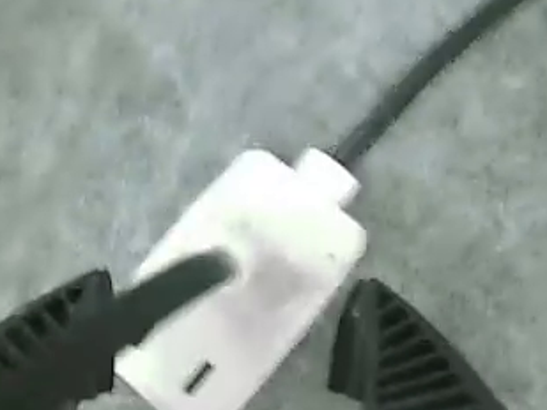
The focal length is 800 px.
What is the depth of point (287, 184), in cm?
14.9
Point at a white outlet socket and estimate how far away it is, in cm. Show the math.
Pixel: (243, 283)
Opposite edges: (140, 396), (338, 163)
Apparent size = √((338 - 140)² + (396 - 163)²) = 306 px
Actual size ≈ 5.8 cm
Depth = focal length × actual size / apparent size = 800 × 5.8 / 306 = 15.2 cm
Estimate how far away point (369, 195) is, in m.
0.168
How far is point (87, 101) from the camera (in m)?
0.166
